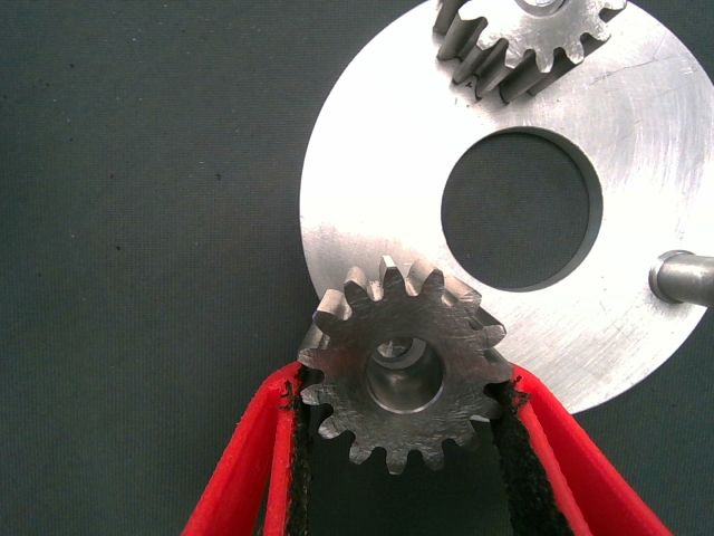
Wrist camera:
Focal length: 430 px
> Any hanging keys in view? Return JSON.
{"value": false}
> Quick one: depth of the silver disc located at 625,303 (inches)? Round it. Return JSON.
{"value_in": 5}
> Which one is more distant from the lens: the point at 393,290 or the point at 610,390? Return JSON.
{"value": "point at 610,390"}
